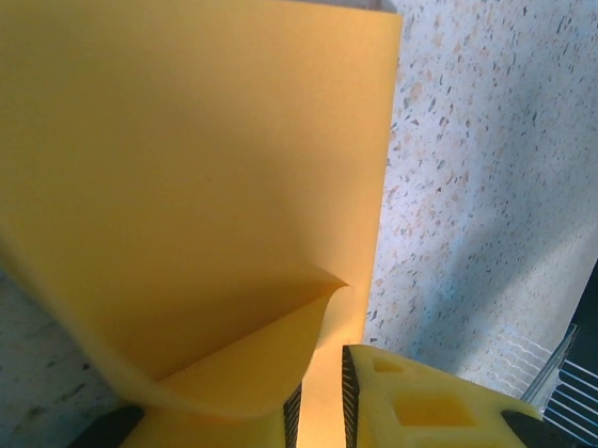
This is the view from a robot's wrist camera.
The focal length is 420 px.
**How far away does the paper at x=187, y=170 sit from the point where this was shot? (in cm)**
About 6 cm.

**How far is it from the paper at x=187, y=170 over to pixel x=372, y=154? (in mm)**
About 42 mm.

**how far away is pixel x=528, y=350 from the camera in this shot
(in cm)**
About 35 cm.

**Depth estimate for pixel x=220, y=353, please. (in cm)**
About 8 cm.

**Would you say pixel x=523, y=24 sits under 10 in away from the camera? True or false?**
True.

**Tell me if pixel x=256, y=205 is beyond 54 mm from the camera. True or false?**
True.

